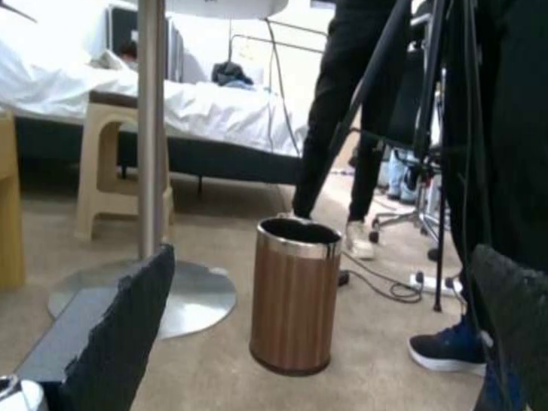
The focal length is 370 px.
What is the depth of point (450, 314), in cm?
142.3
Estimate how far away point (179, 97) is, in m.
2.186
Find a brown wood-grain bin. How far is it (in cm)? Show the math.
Position in the image: (296, 305)
Edge pixels: (252, 293), (335, 299)
Size in the image = √((335 − 252)² + (299 − 293)²) = 83 px
True size ≈ 22.0 cm
Depth = focal length × true size / size in the image = 370 × 22.0 / 83 = 98.1 cm
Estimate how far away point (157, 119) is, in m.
1.152
